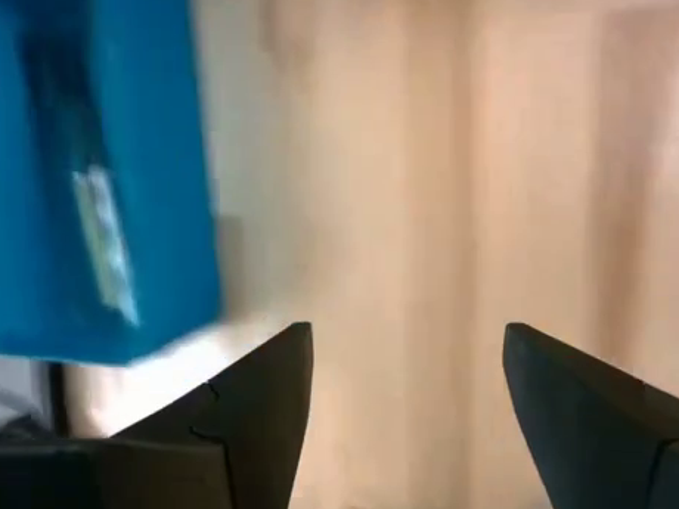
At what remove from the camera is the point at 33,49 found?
378 mm

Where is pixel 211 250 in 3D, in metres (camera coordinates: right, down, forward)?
(-0.080, -0.003, 0.307)

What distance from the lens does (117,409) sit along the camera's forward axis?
38.3 cm

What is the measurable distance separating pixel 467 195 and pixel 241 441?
0.609 feet

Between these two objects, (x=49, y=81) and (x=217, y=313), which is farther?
(x=49, y=81)

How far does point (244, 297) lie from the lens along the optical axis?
30.4 centimetres

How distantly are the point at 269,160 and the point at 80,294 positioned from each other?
0.688 ft

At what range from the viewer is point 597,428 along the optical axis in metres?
0.068

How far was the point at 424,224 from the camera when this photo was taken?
23.8 centimetres

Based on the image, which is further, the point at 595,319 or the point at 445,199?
the point at 445,199

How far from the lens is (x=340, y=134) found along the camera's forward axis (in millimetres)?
259

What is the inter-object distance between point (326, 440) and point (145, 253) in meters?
0.148

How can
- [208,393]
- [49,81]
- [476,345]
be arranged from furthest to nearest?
[49,81] → [476,345] → [208,393]

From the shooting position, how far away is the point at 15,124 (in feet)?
1.233

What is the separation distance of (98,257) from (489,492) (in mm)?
307

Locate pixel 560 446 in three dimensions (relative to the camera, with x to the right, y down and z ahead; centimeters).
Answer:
(3.8, 3.3, 7.9)

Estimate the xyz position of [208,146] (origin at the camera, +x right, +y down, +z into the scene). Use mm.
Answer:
(-83, -69, 310)

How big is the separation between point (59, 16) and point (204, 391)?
0.386m

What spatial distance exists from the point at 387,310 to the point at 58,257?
0.285 metres

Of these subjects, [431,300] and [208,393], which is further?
[431,300]

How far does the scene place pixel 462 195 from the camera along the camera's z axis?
22.6cm

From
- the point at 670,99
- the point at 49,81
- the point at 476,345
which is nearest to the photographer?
the point at 670,99

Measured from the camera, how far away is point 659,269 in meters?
0.186
